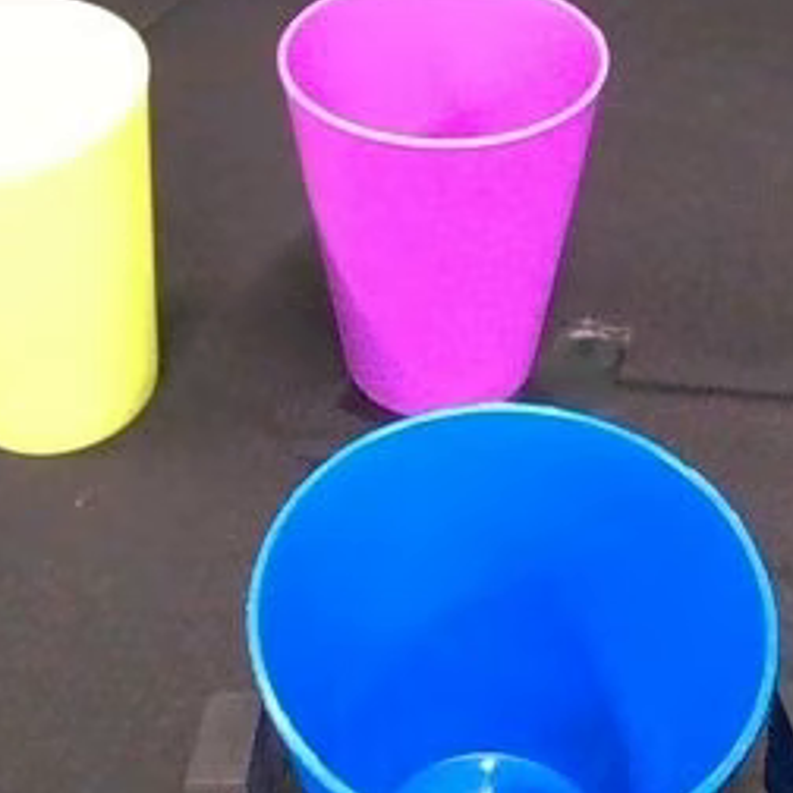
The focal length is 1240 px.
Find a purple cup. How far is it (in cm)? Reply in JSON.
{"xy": [445, 89], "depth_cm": 27.8}
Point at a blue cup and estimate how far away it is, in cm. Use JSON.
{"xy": [514, 615], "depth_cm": 18.6}
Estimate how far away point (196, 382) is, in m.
0.289
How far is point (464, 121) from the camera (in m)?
0.282
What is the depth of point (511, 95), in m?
0.273
